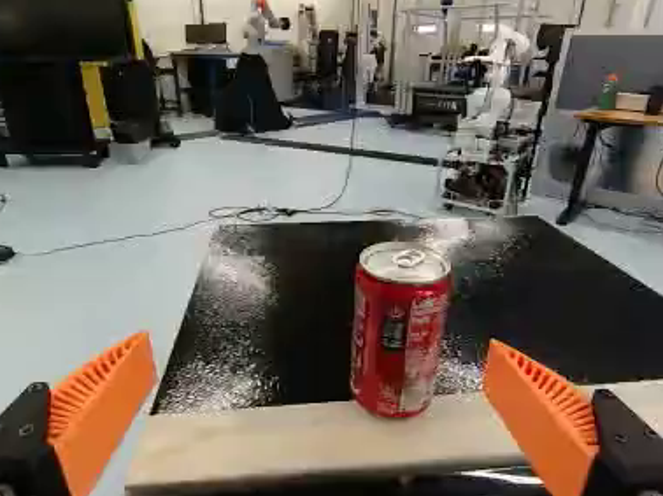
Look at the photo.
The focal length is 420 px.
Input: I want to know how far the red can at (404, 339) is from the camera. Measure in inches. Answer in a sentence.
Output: The estimated depth of the red can at (404, 339) from the camera is 9.4in.
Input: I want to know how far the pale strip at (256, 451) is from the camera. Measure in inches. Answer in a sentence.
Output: The estimated depth of the pale strip at (256, 451) from the camera is 9.9in.
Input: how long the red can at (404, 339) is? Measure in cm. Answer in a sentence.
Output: The object referred to as the red can at (404, 339) is roughly 11.0cm long.
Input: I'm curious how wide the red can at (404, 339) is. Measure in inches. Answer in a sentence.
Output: From the image, the width of the red can at (404, 339) is estimated at 2.0in.
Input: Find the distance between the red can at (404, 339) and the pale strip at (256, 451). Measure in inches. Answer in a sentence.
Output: The 3D distance between the red can at (404, 339) and the pale strip at (256, 451) comes to 4.4in.
